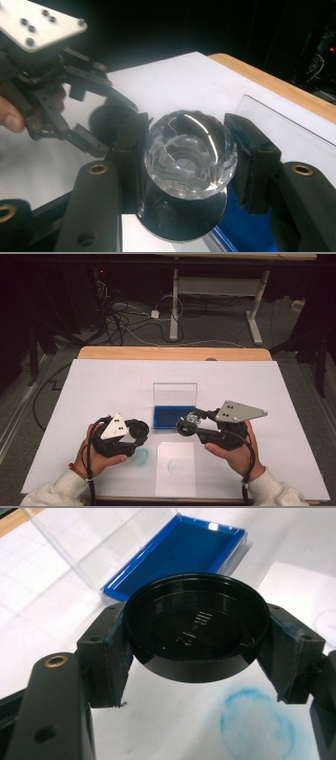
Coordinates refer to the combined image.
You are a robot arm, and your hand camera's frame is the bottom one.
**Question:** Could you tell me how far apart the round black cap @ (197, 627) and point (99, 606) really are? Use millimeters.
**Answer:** Estimated: 159mm.

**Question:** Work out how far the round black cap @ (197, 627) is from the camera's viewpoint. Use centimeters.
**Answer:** Its depth is about 8.9cm.

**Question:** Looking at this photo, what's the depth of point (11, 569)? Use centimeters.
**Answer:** Its depth is about 28.4cm.

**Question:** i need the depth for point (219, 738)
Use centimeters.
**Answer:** Maybe 14.4cm.

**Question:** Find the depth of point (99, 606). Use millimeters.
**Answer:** Depth: 226mm.

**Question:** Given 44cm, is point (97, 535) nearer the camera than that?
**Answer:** yep

